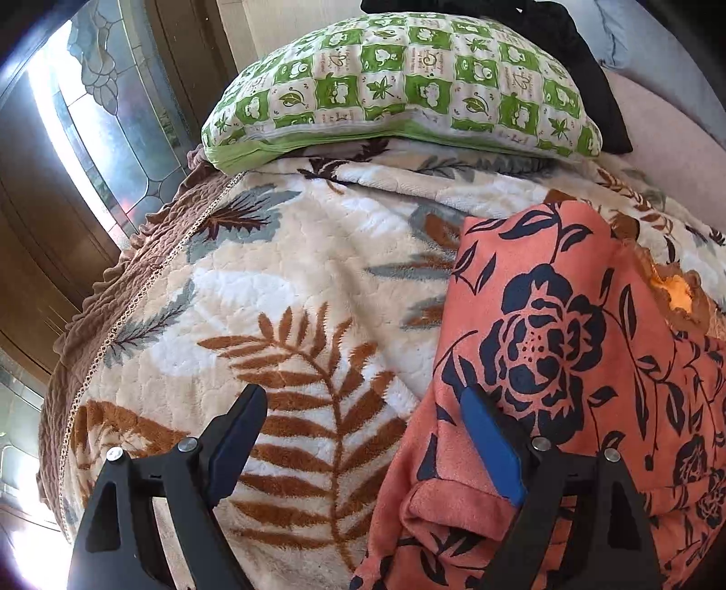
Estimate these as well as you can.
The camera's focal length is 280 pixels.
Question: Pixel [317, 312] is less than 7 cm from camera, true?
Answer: Nope

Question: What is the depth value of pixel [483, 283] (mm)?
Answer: 137 mm

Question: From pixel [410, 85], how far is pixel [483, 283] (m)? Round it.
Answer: 0.22 m

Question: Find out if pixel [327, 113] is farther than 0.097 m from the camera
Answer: Yep

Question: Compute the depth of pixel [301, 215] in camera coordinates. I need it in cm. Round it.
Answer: 25 cm

